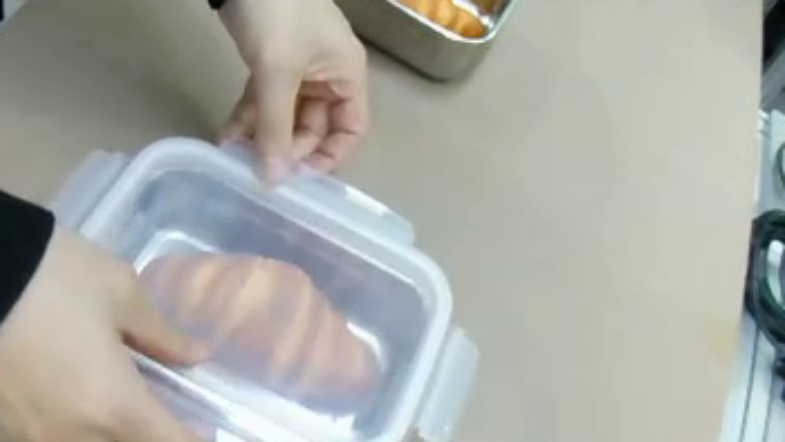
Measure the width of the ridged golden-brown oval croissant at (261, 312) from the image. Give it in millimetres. 67mm
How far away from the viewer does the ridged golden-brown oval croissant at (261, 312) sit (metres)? 0.425m
